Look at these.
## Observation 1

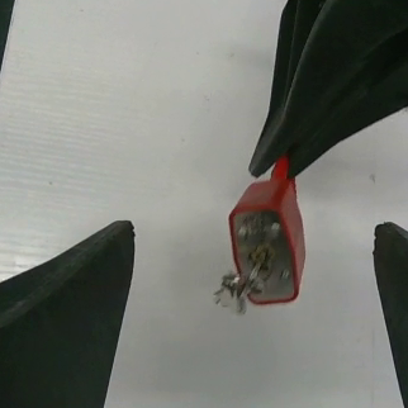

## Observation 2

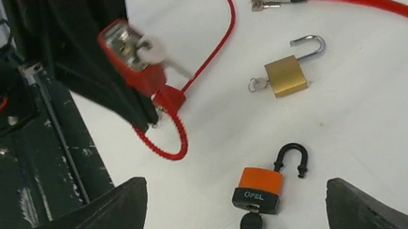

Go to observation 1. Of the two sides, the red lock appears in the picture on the right.
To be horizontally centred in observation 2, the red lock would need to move right.
